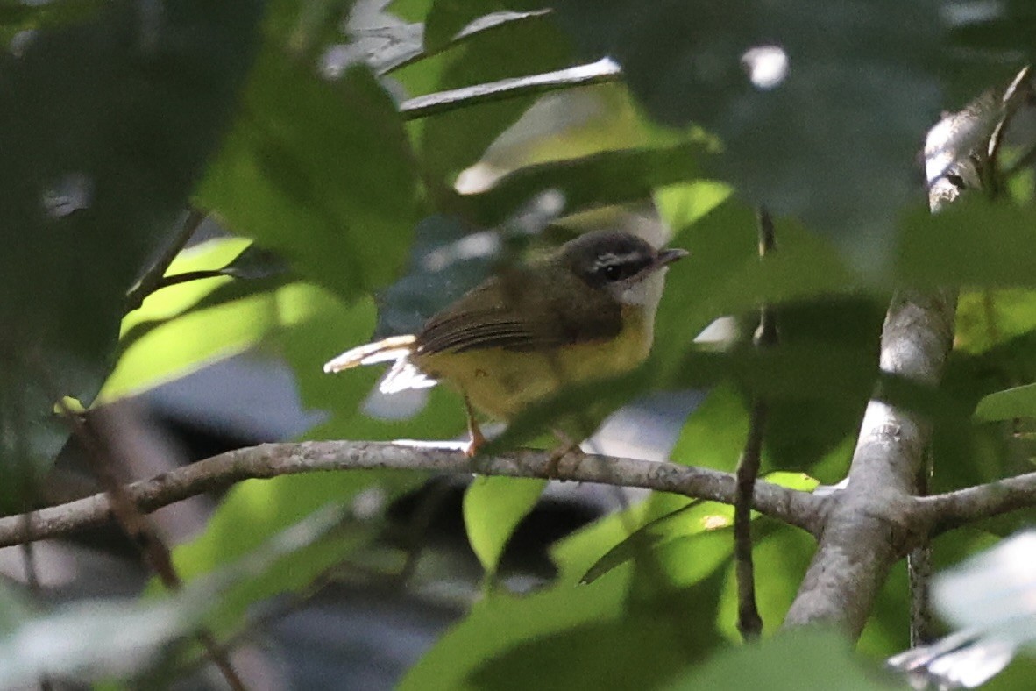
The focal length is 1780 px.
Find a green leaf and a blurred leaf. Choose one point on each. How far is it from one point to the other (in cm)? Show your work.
Green leaf: pixel (317, 174), depth ≈ 41.6 cm
Blurred leaf: pixel (590, 181), depth ≈ 53.4 cm
Offset across the image ≈ 6.9 cm
Depth offset = 53.4 − 41.6 = 11.8 cm
Straight-line distance = √(offset across the image² + depth offset²) = √(6.9² + 11.8²) = 13.7 cm
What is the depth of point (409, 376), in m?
0.849
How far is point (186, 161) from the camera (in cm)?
36.6
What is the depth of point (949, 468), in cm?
65.9
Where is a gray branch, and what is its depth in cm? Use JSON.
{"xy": [883, 427], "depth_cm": 60.1}
